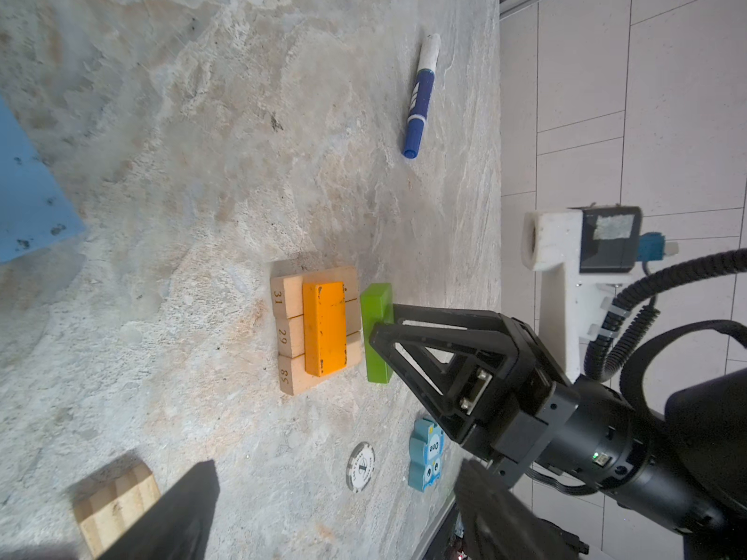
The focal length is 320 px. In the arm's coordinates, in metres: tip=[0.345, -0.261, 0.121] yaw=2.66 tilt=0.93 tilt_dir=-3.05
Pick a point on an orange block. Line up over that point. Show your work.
Orange block: pixel (323, 296)
Going straight down, the gripper lands at: (175, 398)
Offset right in the image: about 0.080 m
Offset up in the image: about 0.050 m
Image right, in the arm's axes = (cos(yaw), sin(yaw)) = (cos(2.66), sin(2.66)) = (-0.886, 0.463)
Image up, in the arm's axes = (-sin(yaw), cos(yaw)) = (-0.463, -0.886)
Move = offset right * image right + offset up * image up = 0.080 * (-0.886, 0.463) + 0.050 * (-0.463, -0.886) = (-0.094, -0.007) m
New position = tip + move = (0.345, -0.261) + (-0.094, -0.007) = (0.251, -0.268) m
Length of the move = sqrt((-0.094)^2 + (-0.007)^2) = 0.094 m
Lined up before the move (within 0.02 m)? 0.094 >= 0.02, so no
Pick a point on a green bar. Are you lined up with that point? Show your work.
Green bar: pixel (376, 308)
Going straight down, the gripper lands at: (175, 398)
Offset right in the image: about 0.105 m
Offset up in the image: about 0.043 m
Image right, in the arm's axes = (cos(yaw), sin(yaw)) = (cos(2.66), sin(2.66)) = (-0.886, 0.463)
Image up, in the arm's axes = (-sin(yaw), cos(yaw)) = (-0.463, -0.886)
Move = offset right * image right + offset up * image up = 0.105 * (-0.886, 0.463) + 0.043 * (-0.463, -0.886) = (-0.113, 0.011) m
New position = tip + move = (0.345, -0.261) + (-0.113, 0.011) = (0.232, -0.250) m
Length of the move = sqrt((-0.113)^2 + 0.011^2) = 0.114 m
Lined up (within 0.02 m)? 0.114 >= 0.02, so no
